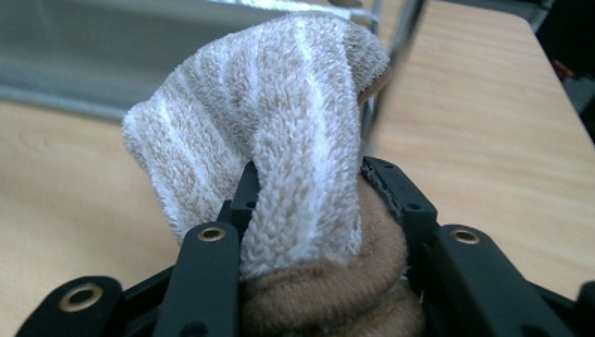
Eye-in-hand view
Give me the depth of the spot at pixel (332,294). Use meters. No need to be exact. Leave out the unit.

0.06

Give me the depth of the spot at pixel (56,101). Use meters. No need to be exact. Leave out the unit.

0.24

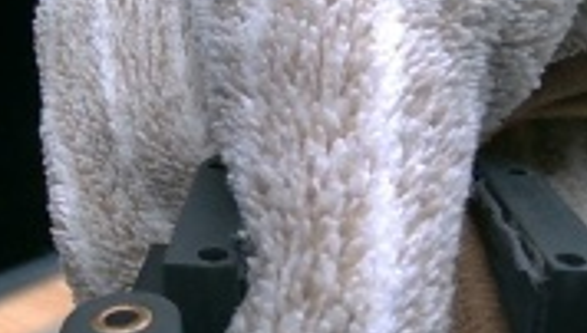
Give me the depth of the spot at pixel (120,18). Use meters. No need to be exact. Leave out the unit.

0.11

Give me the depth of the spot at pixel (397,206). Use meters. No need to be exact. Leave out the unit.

0.07

